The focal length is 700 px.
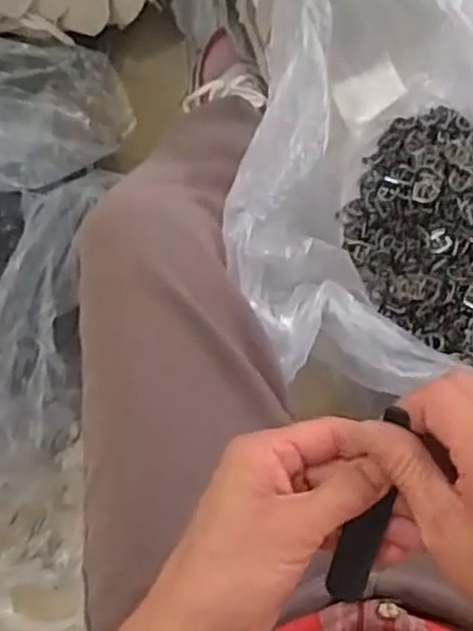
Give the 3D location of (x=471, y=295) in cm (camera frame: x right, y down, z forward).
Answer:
(19.7, -1.6, 56.2)

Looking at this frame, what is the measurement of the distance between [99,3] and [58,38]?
6.1 cm

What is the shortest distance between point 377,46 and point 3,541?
0.595 metres

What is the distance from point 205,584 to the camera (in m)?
0.271

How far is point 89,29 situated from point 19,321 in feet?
1.082

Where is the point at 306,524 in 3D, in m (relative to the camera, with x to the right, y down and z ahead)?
(0.029, 0.084, 0.279)

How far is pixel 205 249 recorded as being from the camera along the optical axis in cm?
47.1

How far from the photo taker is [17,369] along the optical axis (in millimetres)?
702

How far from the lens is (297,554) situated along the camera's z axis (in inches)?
10.86

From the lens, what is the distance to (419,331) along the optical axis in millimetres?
561

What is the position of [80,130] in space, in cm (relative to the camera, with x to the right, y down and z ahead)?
(-15.7, -19.4, 79.2)

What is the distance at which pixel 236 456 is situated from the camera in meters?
0.294

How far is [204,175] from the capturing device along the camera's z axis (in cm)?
56.0

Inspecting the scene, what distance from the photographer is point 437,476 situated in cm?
27.1

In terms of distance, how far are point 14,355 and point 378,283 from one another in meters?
0.349

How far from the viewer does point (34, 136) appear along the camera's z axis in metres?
0.764
